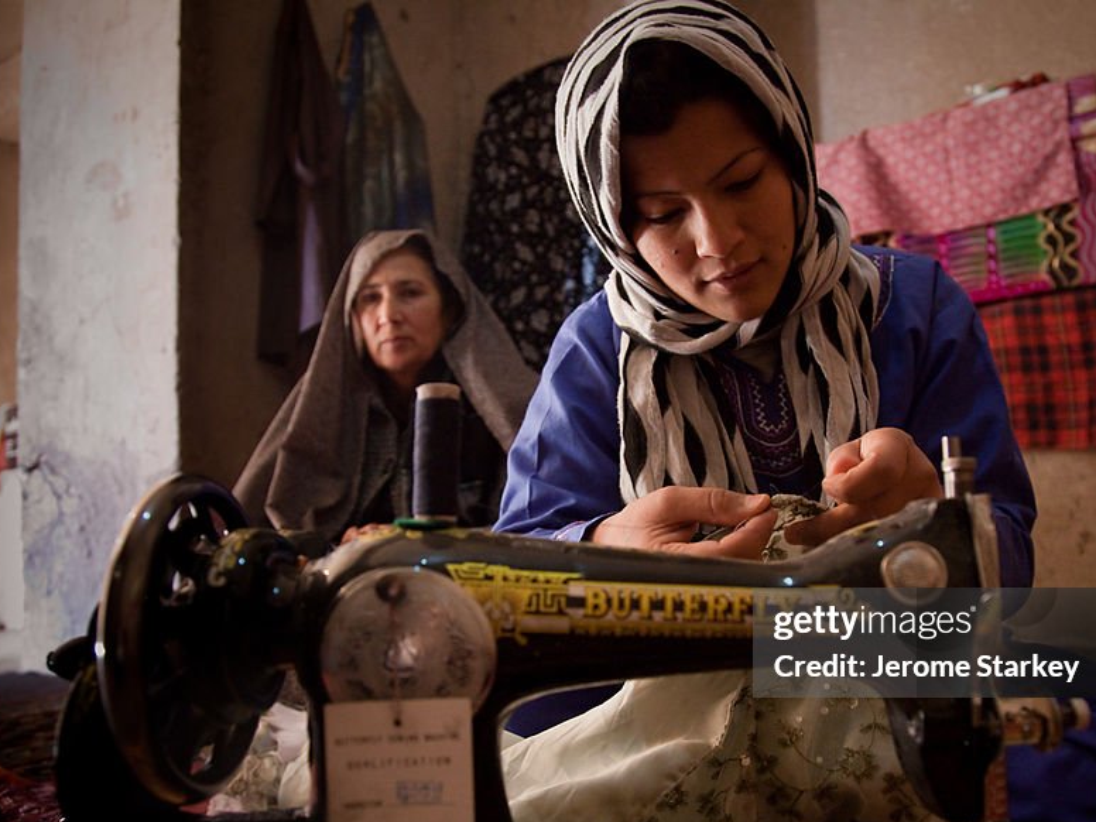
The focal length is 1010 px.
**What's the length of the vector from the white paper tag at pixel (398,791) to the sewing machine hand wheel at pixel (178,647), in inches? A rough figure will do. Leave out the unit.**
5

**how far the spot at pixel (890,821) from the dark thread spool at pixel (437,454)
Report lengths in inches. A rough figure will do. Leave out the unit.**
14

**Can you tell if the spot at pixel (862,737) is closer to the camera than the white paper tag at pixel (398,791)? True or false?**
False

